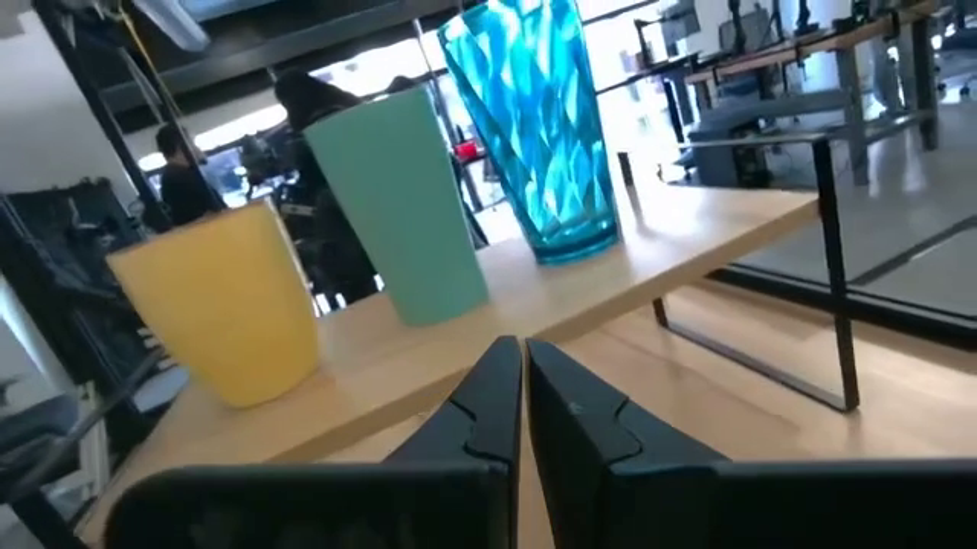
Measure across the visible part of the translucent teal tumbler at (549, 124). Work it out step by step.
True size ≈ 7.1 cm
Opposite edges: (485, 145), (597, 110)
Apparent size = √((597 - 485)² + (145 - 110)²) = 117 px
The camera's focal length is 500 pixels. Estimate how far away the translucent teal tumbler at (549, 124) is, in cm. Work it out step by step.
Depth = focal length × true size / apparent size = 500 × 7.1 / 117 = 30.3 cm
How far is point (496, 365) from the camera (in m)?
0.089
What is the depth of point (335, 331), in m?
0.344
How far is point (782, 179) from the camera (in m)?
3.105
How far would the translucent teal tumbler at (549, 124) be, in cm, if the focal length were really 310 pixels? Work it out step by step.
Depth = focal length × true size / apparent size = 310 × 7.1 / 117 = 18.8 cm
